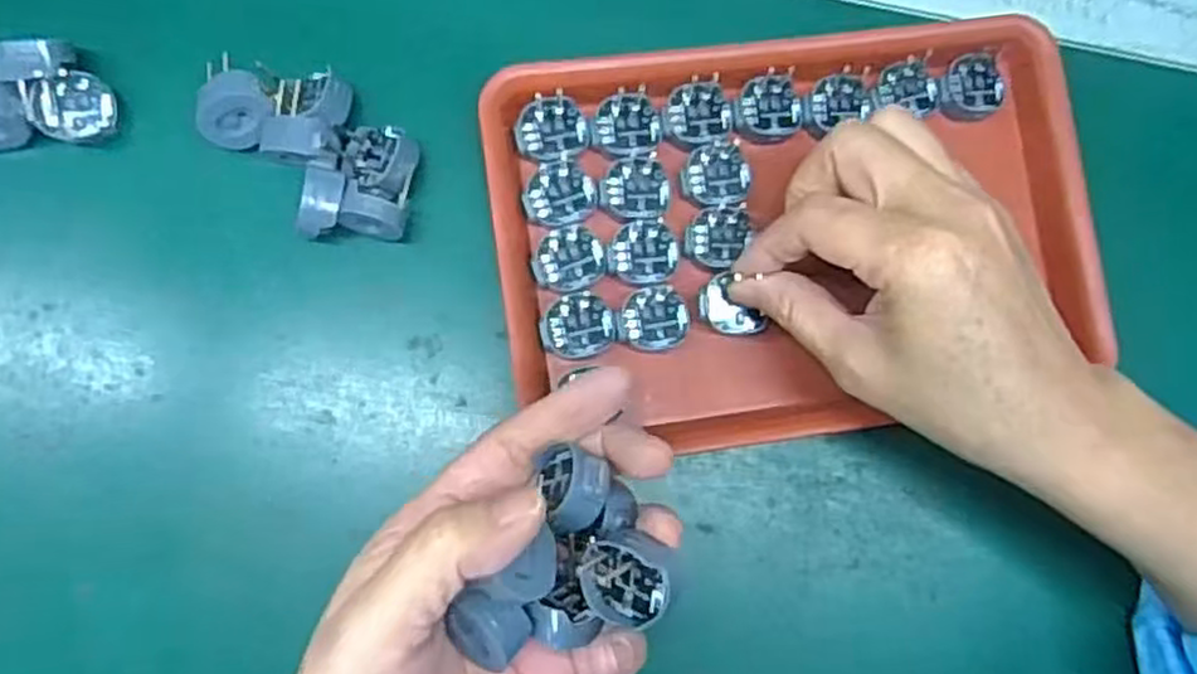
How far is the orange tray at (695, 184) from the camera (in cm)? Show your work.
Edge pixels: (498, 272), (1087, 200)
True size: about 23.8 cm
Apparent size = sqrt((1087 - 498)^2 + (272 - 200)^2) = 593 px
Focal length: about 890 px
Distance from the camera = focal length * true size / apparent size = 890 * 23.8 / 593 = 35.7 cm
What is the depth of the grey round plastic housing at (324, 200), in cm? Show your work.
Edge pixels: (328, 164), (314, 239)
True size: about 2.9 cm
Apparent size = sqrt((328 - 314)^2 + (239 - 164)^2) = 76 px
Distance from the camera = focal length * true size / apparent size = 890 * 2.9 / 76 = 34.0 cm
